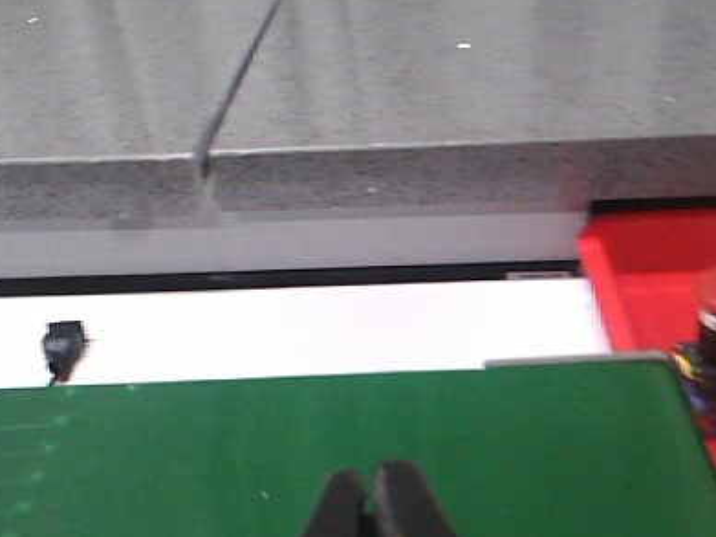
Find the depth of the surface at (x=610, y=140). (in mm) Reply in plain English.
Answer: The depth of the surface at (x=610, y=140) is 487 mm.
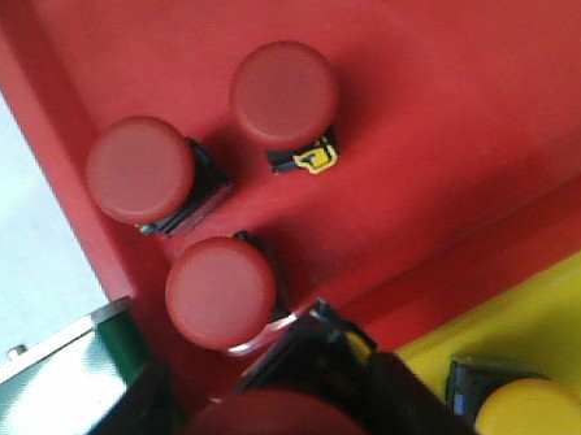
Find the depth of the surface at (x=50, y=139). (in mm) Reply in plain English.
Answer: The depth of the surface at (x=50, y=139) is 275 mm.
